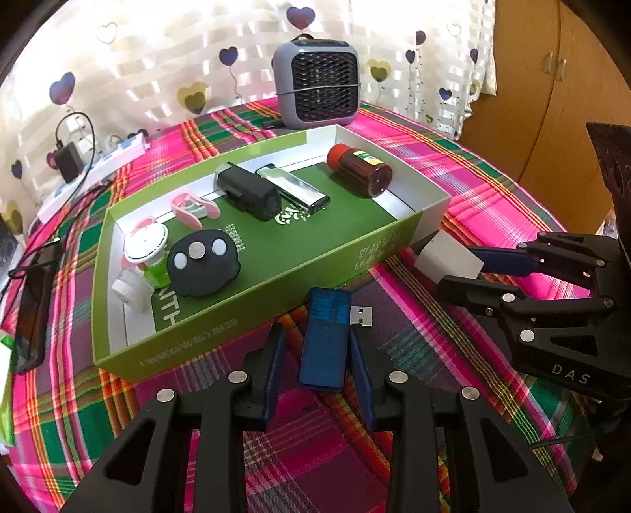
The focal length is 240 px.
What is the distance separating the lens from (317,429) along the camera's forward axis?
0.317 ft

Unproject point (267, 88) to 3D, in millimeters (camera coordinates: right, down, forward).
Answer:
(-106, -395, 423)

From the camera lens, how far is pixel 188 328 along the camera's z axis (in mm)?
95

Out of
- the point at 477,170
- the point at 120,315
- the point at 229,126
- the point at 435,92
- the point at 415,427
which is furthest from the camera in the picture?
the point at 435,92

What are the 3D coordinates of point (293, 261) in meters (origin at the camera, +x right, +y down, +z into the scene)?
(-0.014, -0.004, 0.155)

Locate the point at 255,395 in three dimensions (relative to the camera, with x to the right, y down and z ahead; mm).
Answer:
(-20, 42, 71)

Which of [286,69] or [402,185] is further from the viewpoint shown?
[286,69]

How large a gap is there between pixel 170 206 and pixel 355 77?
27.8 centimetres

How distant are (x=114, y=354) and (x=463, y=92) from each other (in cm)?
101.6

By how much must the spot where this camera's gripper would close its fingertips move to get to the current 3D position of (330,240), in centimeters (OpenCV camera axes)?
(1.1, -5.4, 3.6)

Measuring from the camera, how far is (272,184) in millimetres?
162

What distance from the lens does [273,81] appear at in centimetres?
41.4

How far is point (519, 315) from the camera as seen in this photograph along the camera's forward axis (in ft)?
0.26

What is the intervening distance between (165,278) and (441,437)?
0.19 meters

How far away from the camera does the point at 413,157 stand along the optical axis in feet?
0.82

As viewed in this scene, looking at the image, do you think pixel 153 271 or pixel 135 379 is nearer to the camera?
pixel 135 379

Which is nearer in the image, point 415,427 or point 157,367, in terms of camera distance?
point 415,427

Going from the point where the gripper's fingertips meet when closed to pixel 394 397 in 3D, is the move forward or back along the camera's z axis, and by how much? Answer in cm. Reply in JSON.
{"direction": "back", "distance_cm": 6.0}

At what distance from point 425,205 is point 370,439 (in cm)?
16.5

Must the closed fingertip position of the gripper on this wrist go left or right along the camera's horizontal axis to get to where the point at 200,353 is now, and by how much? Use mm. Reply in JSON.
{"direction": "left", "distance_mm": 63}

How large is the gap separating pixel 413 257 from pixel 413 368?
0.08 meters

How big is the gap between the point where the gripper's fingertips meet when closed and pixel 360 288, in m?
0.04

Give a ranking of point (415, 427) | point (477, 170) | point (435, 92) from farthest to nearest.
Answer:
point (435, 92) → point (477, 170) → point (415, 427)

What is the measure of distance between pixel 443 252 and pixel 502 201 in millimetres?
167

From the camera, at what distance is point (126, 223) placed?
0.17 m

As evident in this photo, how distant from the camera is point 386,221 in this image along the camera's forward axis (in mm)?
178

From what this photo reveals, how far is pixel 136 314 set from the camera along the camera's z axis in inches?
5.03
